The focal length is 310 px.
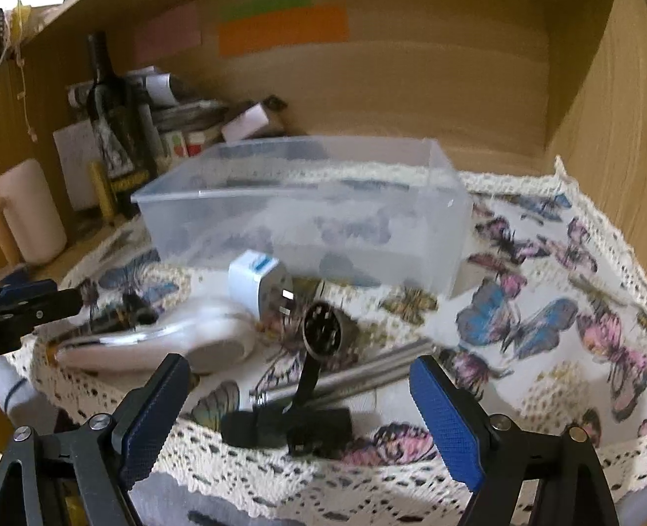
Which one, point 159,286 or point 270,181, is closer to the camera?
point 159,286

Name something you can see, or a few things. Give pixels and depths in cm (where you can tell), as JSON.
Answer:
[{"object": "metal rod", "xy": [376, 372], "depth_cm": 15.5}, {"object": "wooden side wall", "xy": [642, 124]}, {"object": "clear plastic box", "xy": [306, 209]}, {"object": "wristwatch", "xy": [324, 330], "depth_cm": 16.7}, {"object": "white travel plug", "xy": [256, 277], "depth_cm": 18.2}, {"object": "black cylinder", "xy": [286, 429], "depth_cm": 12.0}]

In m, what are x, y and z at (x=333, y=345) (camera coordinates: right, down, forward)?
(0.006, 0.044, 0.161)

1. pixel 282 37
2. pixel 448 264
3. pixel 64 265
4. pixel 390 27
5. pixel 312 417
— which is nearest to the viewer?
pixel 312 417

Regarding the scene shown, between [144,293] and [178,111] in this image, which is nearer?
[144,293]

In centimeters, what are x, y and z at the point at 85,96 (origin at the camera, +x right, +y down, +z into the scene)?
(-36.7, -27.5, 32.0)

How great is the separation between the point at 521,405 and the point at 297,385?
0.114 metres

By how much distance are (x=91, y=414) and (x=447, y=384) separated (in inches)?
7.61

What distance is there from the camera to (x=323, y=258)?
0.216 meters

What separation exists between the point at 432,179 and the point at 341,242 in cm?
15.5

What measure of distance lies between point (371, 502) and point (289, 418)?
0.054 m

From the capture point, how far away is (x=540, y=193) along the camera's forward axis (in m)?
0.332

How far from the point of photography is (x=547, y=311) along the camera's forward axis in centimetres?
16.2

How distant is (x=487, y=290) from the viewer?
0.208 m

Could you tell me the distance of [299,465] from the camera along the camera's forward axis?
0.116 meters

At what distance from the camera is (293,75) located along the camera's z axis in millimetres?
404

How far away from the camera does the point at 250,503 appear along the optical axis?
0.099 m

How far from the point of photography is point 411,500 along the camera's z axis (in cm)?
9.3
